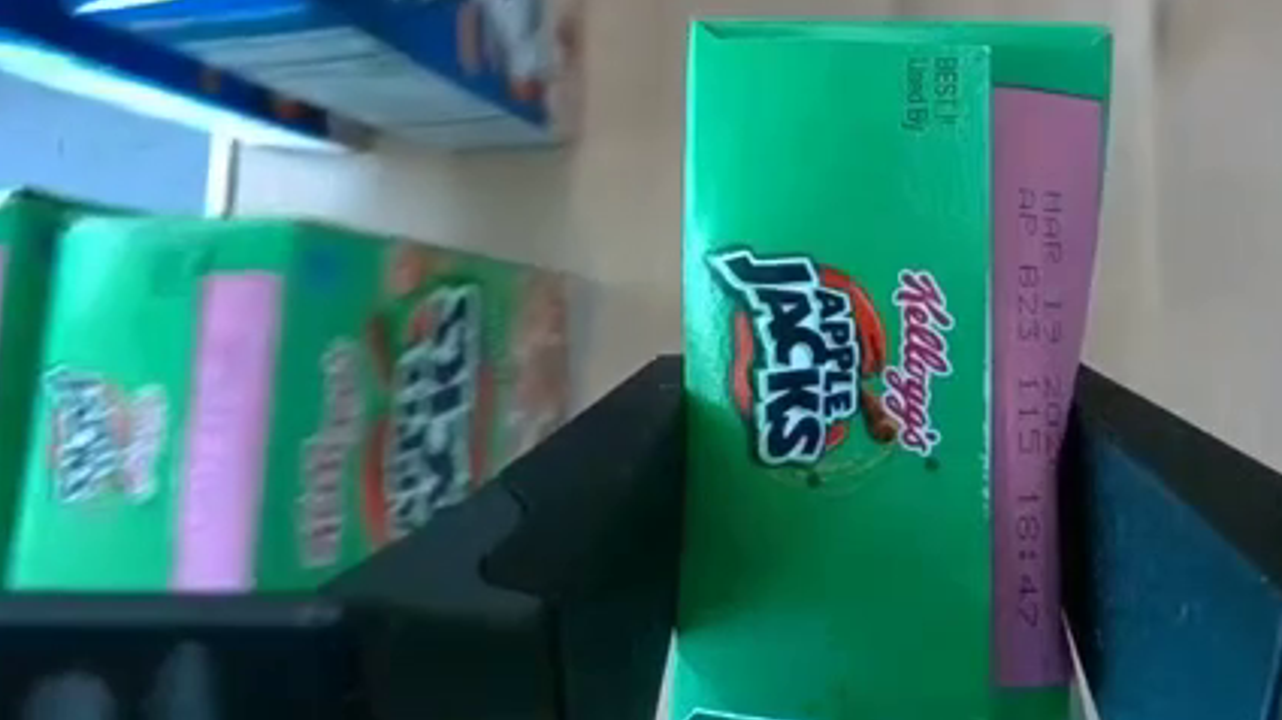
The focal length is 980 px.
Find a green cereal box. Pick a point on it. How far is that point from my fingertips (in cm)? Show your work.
Where the fingertips would meet: at (874, 407), depth ≈ 11.0 cm
Green cereal box: at (893, 137), depth ≈ 9.0 cm
Ahead = object depth - fingertip depth = 9.0 - 11.0 = -2.0 cm
Right of the fingertips ≈ 0.0 cm
Down from the fingertips ≈ -2.8 cm
Straight-line distance = √(ahead² + right² + down²) = √((-2.0)² + 0.0² + (-2.8)²) = 3.4 cm
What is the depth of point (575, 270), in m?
0.266
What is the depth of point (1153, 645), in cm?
7.8
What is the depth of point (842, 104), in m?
0.090
